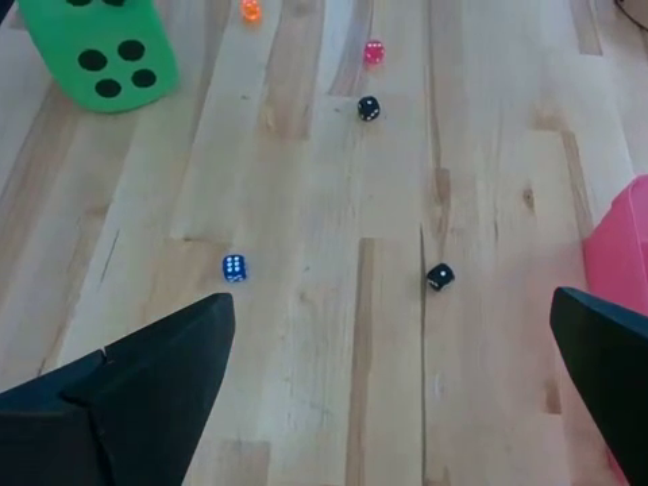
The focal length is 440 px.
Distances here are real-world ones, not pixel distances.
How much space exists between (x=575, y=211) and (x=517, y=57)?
0.531 feet

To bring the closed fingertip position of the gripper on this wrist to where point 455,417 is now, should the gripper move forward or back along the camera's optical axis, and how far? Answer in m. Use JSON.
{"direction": "forward", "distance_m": 0.152}

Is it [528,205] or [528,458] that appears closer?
[528,458]

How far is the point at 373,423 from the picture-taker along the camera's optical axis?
0.26 metres

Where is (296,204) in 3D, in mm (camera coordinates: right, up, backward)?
(-19, 28, -323)

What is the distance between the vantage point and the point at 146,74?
346mm

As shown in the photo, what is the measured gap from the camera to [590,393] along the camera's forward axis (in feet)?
0.29

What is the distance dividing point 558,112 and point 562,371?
0.723ft

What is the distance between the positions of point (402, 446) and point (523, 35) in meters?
0.38

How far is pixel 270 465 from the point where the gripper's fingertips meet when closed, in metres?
0.19

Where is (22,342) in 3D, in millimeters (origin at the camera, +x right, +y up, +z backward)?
(-183, -60, -283)

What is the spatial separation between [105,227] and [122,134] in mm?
80

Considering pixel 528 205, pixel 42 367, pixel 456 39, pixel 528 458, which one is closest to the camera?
pixel 528 458

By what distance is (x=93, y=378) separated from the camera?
0.223ft

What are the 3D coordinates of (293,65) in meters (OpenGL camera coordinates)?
(-0.026, 0.153, -0.382)

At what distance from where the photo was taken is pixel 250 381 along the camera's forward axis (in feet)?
0.89

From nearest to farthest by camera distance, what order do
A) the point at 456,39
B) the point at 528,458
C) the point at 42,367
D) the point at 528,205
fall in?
the point at 528,458, the point at 42,367, the point at 528,205, the point at 456,39

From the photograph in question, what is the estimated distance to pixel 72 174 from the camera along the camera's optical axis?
33.4cm

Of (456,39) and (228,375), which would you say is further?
(456,39)

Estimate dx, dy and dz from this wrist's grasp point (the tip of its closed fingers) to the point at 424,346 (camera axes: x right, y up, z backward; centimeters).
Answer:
(4.5, -4.8, -17.0)

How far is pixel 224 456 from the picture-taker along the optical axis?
0.833 feet

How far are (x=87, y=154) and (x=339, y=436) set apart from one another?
271 mm

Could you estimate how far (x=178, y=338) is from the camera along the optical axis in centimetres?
8.3

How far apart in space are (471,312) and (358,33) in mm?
271

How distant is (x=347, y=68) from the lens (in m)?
0.38

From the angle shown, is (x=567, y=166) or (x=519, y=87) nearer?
(x=567, y=166)

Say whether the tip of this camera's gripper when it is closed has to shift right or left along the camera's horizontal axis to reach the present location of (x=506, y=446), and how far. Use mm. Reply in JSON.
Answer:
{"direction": "right", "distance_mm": 88}
